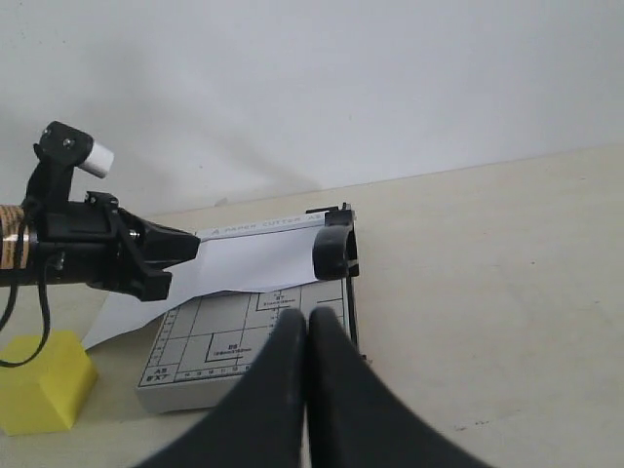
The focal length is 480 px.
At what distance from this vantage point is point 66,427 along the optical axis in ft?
1.392

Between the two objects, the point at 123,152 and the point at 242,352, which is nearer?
the point at 242,352

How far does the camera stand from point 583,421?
1.123 ft

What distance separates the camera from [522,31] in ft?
1.899

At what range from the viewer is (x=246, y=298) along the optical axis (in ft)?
1.541

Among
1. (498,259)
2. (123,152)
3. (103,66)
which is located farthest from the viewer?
(123,152)

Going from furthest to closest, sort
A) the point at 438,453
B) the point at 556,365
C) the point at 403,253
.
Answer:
the point at 403,253
the point at 556,365
the point at 438,453

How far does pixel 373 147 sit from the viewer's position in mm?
672

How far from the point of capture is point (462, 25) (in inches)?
22.79

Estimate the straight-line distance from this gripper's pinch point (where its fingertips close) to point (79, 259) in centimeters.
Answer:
28.3

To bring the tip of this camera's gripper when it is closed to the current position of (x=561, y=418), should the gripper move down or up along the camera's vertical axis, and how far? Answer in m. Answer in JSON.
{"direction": "down", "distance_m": 0.117}

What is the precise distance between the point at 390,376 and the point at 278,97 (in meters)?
0.387

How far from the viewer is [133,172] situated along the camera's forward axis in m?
0.716

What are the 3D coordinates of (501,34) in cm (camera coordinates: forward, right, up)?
(58.2, 23.3, 20.6)

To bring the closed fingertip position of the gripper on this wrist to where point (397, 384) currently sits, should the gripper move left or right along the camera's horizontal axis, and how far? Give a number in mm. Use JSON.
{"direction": "right", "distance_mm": 74}

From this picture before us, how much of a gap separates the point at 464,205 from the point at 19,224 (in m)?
0.477

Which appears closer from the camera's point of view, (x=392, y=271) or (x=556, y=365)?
(x=556, y=365)

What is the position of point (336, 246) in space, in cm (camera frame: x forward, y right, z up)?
(25.5, 1.6, -2.1)

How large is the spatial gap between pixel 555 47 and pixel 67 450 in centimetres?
66.2

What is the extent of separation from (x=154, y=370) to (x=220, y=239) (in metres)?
0.189

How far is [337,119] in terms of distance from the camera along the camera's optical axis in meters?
0.652

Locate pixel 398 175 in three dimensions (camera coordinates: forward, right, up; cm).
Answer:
(69.4, 13.2, 4.5)

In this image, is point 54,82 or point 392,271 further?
point 54,82

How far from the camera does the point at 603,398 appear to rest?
0.354m

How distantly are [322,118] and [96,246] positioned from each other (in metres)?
0.375

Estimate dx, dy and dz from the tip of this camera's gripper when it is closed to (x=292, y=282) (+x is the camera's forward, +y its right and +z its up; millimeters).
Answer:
(354, -14, -40)

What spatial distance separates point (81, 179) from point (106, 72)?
0.594 ft
